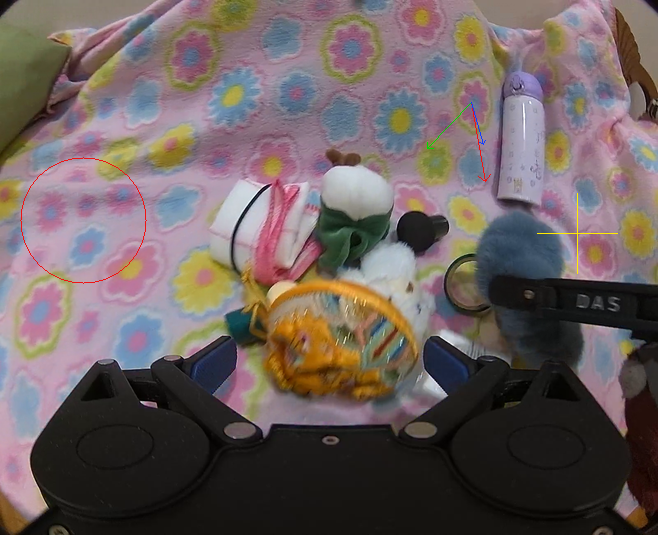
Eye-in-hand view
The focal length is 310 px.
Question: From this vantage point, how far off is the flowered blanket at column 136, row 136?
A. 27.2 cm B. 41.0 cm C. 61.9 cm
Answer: A. 27.2 cm

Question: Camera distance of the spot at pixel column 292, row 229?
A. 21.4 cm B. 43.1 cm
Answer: A. 21.4 cm

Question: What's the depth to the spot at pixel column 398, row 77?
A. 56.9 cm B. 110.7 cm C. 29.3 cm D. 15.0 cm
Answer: C. 29.3 cm

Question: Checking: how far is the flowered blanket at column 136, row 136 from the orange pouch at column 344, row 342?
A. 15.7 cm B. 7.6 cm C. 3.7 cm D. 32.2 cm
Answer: D. 32.2 cm

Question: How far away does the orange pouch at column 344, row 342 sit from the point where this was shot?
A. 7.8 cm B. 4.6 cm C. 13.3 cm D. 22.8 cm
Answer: C. 13.3 cm

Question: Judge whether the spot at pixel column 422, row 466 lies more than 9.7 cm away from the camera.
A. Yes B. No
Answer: B. No

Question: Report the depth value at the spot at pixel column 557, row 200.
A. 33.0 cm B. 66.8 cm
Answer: A. 33.0 cm

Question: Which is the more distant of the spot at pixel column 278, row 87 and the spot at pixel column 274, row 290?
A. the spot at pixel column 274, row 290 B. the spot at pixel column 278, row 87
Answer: B. the spot at pixel column 278, row 87

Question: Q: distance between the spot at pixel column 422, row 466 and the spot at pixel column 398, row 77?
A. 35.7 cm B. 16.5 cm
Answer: A. 35.7 cm

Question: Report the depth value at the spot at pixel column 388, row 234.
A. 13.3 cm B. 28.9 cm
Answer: B. 28.9 cm

